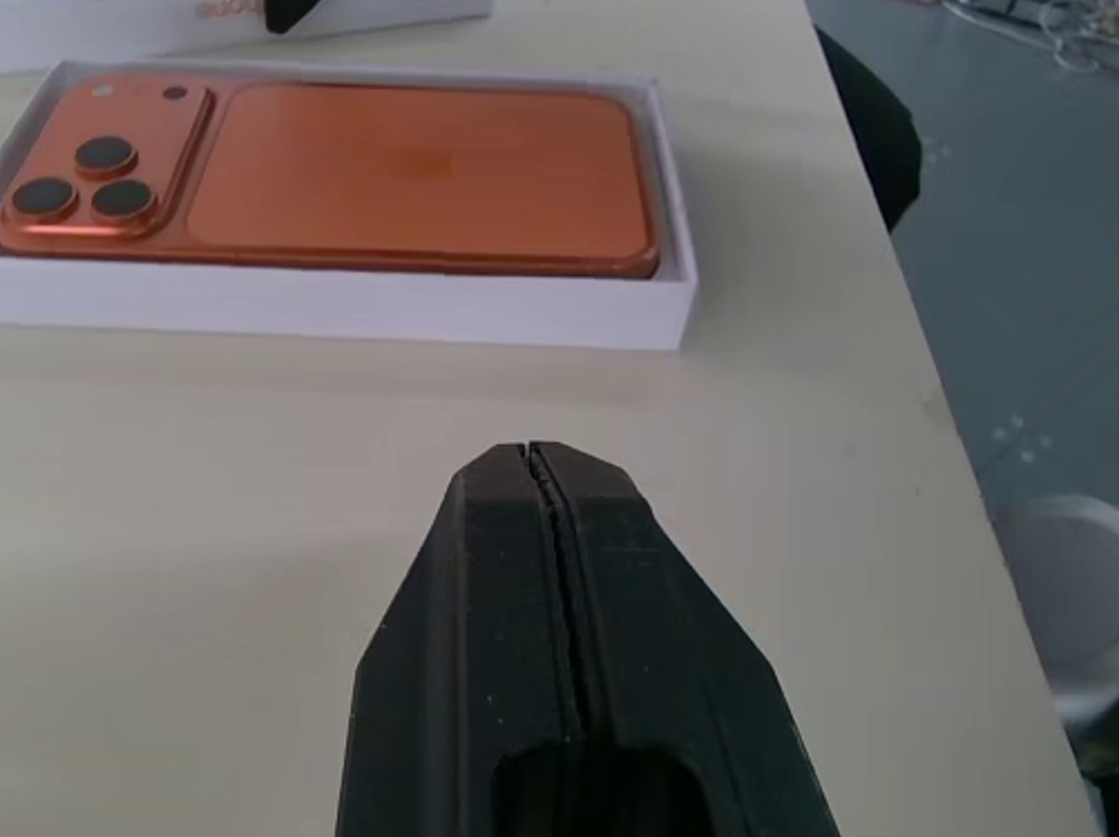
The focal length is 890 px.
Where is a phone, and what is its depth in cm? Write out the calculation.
Pixel: (208, 168)
Edges: (26, 161), (648, 188)
Size in the image = √((648 − 26)² + (188 − 161)²) = 623 px
Actual size ≈ 15.3 cm
Distance = focal length × actual size ÷ size in the image = 890 × 15.3 ÷ 623 = 21.9 cm
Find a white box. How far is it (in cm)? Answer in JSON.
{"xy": [525, 311], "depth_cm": 20.2}
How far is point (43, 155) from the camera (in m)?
0.216
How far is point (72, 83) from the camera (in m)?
0.249
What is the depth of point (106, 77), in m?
0.239
